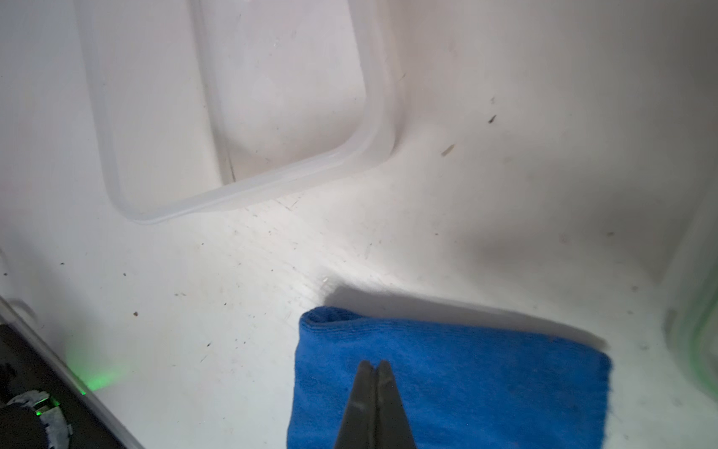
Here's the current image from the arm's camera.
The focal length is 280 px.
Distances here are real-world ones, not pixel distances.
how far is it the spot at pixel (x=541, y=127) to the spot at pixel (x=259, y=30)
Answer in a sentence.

I get 177 mm.

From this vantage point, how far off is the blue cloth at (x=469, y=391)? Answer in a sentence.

It's 150 mm away.

